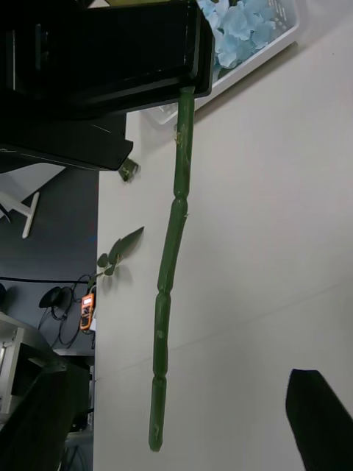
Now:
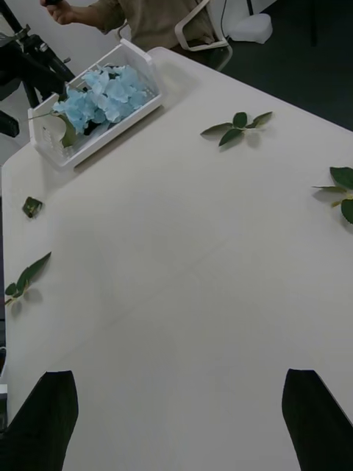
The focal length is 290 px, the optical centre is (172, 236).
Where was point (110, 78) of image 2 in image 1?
[230, 5]
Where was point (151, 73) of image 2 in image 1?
out of view
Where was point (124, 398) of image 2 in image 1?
[215, 437]
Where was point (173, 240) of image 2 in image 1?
[298, 245]
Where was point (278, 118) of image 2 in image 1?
out of view
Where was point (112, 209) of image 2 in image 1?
[216, 185]
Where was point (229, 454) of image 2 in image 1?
out of view
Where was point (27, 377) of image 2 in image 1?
[113, 365]
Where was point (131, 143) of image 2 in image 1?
[247, 96]
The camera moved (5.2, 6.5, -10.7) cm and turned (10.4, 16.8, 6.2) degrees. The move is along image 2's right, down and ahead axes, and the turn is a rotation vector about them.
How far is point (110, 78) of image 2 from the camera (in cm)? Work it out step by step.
Match in image 1: (230, 5)
Lens distortion: too large to triangulate
Estimated depth ≈ 75.6 cm
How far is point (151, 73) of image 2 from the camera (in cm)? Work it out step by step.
Match in image 1: out of view, so can't triangulate
Estimated depth ≈ 71.9 cm
